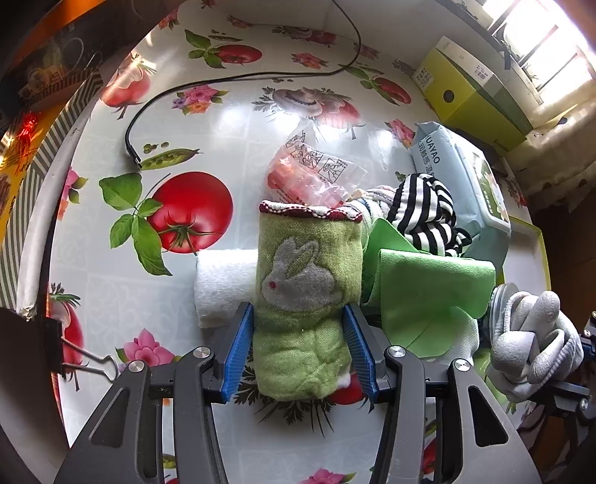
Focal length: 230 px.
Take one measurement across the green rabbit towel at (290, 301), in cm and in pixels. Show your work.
Real size ≈ 4.5 cm
Edge pixels: (255, 300), (345, 304)
Size in the image = √((345 - 255)² + (304 - 300)²) = 90 px
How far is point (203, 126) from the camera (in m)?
0.179
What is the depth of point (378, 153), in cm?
21.7
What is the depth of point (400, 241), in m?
0.126
